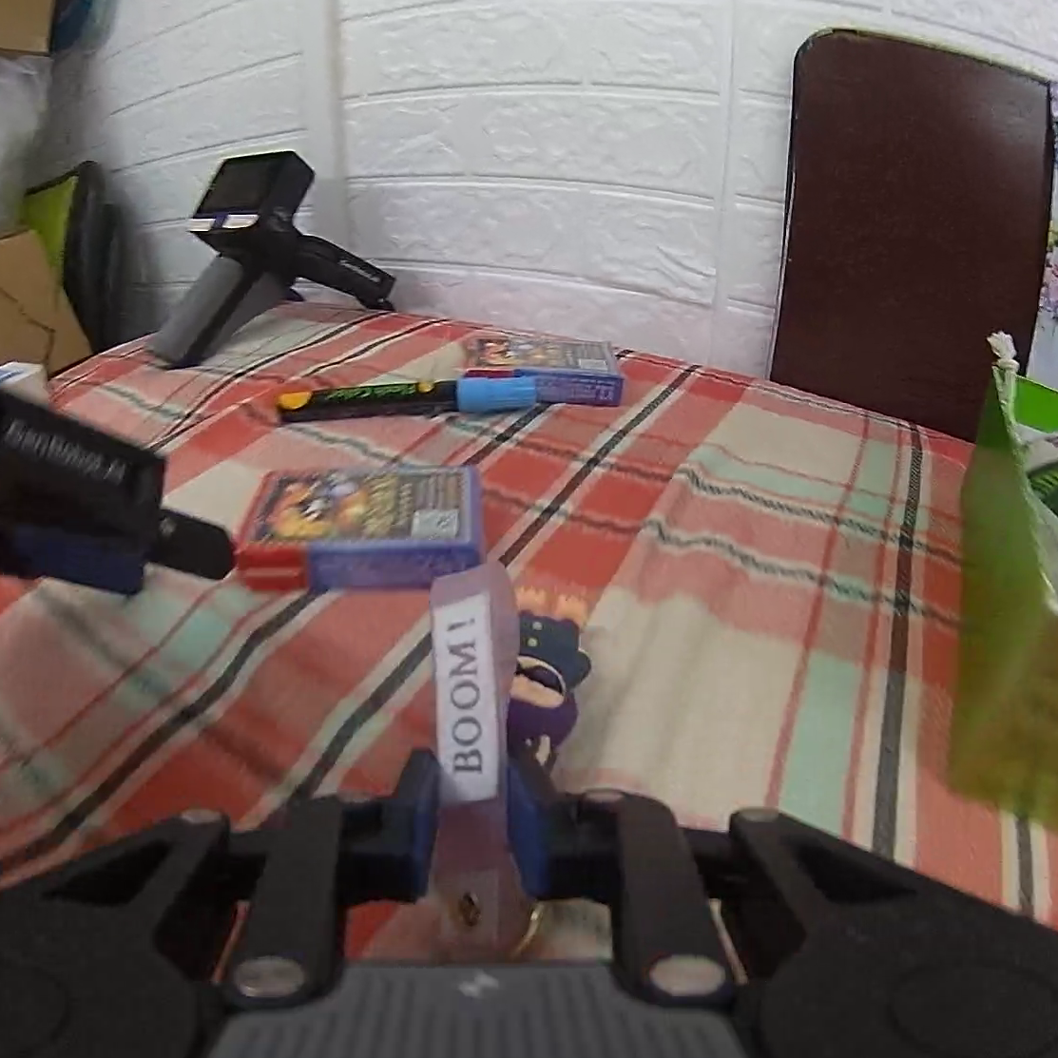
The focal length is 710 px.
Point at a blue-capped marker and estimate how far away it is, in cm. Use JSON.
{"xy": [477, 394], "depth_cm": 35.2}
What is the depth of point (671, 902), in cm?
6.8
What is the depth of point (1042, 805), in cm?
14.7
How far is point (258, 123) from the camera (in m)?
0.522
